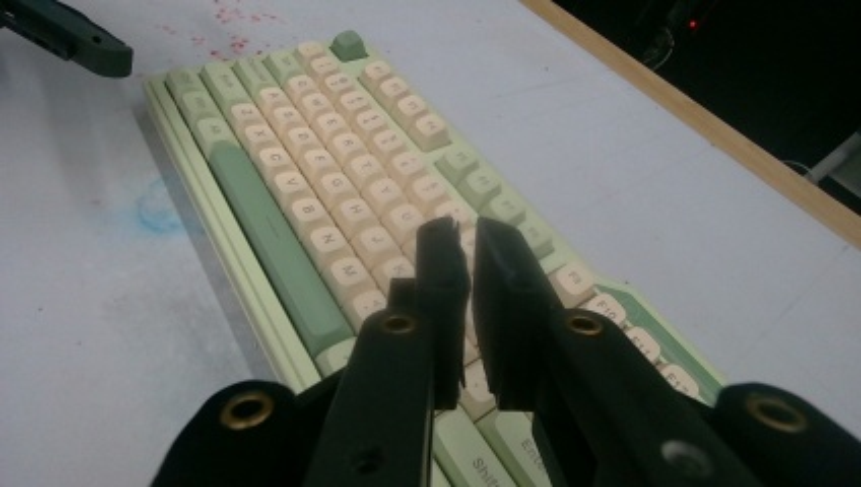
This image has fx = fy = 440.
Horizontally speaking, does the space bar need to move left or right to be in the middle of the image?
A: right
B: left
A
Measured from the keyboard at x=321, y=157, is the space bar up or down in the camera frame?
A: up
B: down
B
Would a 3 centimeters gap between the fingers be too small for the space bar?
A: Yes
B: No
B
